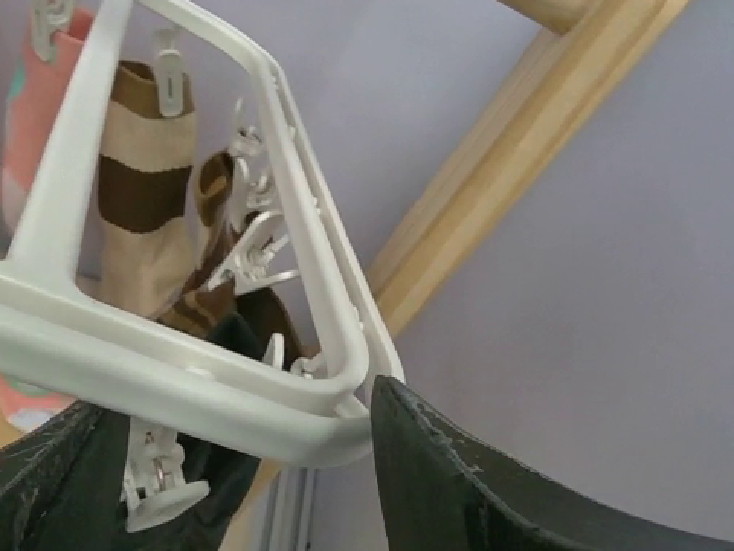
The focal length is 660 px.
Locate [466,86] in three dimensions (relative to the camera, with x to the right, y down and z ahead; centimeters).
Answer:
(7.3, -14.4, 52.7)

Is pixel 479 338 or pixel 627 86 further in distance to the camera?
pixel 479 338

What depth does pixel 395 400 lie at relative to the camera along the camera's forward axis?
5.08 inches

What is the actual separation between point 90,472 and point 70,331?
2.5cm

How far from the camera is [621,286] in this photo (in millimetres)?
411

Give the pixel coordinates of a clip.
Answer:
(154, 487)

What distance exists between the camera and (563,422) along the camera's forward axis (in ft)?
1.348

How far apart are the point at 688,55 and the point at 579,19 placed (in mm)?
288

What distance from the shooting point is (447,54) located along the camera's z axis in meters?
0.510

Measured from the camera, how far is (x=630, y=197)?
435mm

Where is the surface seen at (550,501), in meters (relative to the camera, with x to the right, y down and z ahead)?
(0.023, 0.028, 0.085)

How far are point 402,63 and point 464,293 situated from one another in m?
0.197

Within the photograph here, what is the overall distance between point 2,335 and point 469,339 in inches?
18.67

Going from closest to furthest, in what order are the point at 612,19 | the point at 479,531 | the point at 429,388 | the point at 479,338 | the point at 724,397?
1. the point at 479,531
2. the point at 612,19
3. the point at 724,397
4. the point at 479,338
5. the point at 429,388

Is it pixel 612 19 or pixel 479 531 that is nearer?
pixel 479 531

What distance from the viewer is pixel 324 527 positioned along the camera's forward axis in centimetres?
68.2

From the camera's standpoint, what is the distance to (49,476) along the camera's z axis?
0.086 m

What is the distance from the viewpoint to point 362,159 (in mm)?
585
